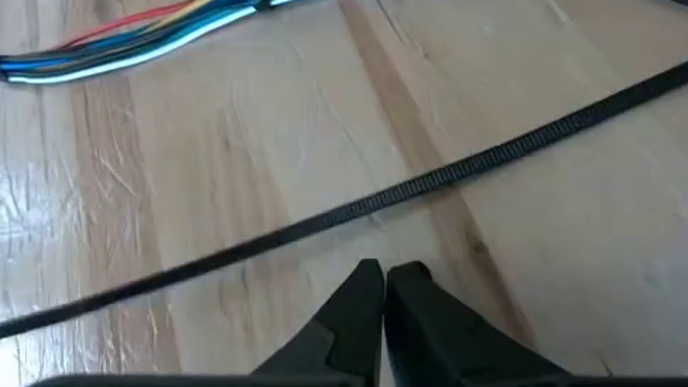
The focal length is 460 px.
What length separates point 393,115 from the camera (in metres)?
0.117

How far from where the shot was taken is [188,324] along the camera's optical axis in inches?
4.76

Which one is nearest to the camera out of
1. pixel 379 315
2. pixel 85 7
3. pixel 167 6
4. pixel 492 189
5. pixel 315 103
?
pixel 379 315

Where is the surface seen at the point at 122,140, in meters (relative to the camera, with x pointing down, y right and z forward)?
(-0.018, -0.075, 0.155)

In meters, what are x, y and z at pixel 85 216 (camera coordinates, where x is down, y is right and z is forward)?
(0.008, -0.085, 0.150)

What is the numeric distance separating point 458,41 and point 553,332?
72 mm

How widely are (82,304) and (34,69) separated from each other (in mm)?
103

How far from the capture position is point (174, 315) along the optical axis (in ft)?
0.406

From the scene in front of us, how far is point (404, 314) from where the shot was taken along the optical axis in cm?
8.1

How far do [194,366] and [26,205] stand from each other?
0.322 feet

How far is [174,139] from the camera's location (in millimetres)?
145

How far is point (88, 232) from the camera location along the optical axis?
0.147 m

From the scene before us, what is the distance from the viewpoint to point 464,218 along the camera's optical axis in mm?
102

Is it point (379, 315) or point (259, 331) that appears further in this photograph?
point (259, 331)

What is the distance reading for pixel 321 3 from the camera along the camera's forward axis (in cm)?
13.9

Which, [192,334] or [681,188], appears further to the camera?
[192,334]

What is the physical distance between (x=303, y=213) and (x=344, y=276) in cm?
2.0

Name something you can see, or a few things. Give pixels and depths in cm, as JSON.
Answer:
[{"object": "ziptie", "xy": [427, 188], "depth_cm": 10.7}]
